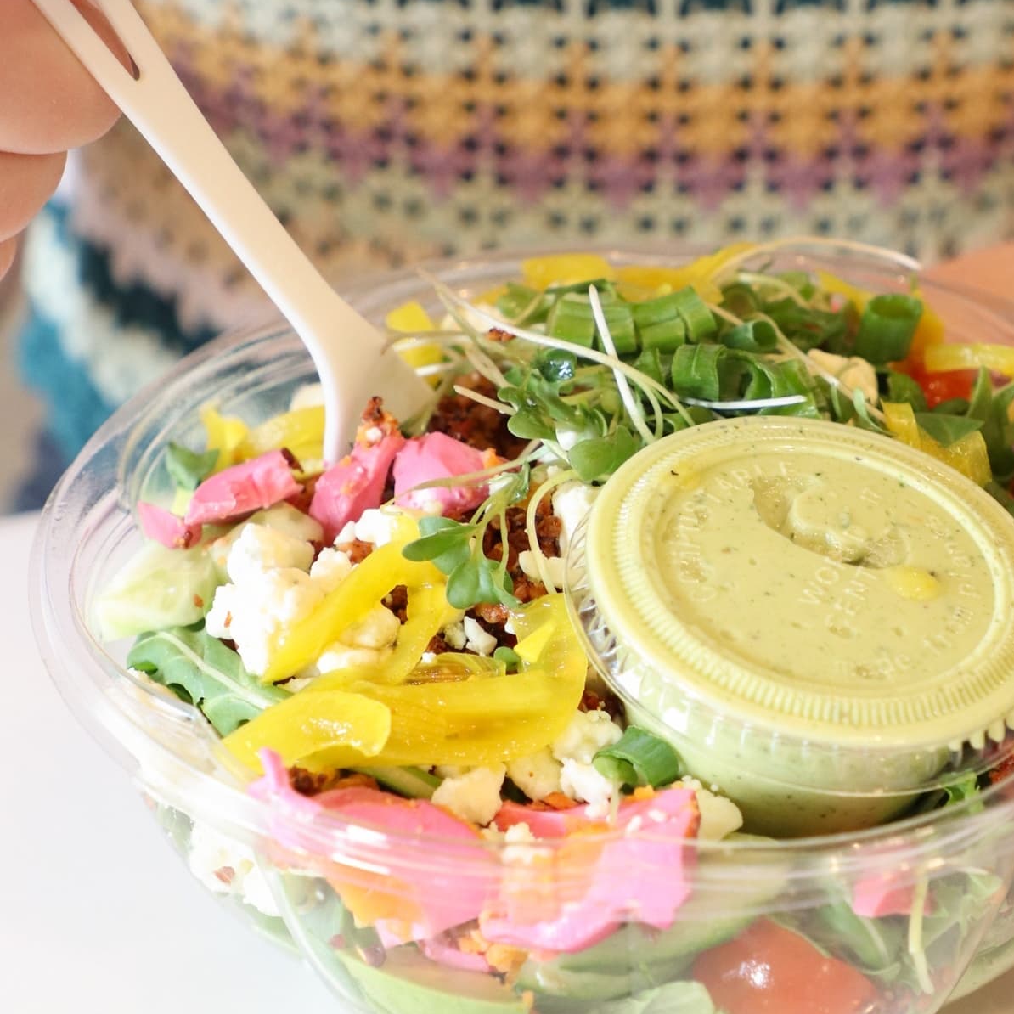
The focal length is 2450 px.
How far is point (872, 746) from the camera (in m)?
0.341
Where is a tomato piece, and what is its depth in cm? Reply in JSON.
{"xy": [784, 993], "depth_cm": 34.5}
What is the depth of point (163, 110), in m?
0.406
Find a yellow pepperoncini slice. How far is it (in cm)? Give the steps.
Location: (487, 700)
Endpoints: (352, 764), (584, 652)
Span in pixels = √((584 - 352)² + (764 - 652)²) = 258 px
True span ≈ 3.8 cm
Distance from the camera = focal length · true span / span in pixels = 2450 · 3.8 / 258 = 36.1 cm
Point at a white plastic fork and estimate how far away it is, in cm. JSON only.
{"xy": [236, 211], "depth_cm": 41.5}
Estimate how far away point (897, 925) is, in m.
0.344
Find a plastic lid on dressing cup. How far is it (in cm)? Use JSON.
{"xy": [815, 617], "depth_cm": 35.9}
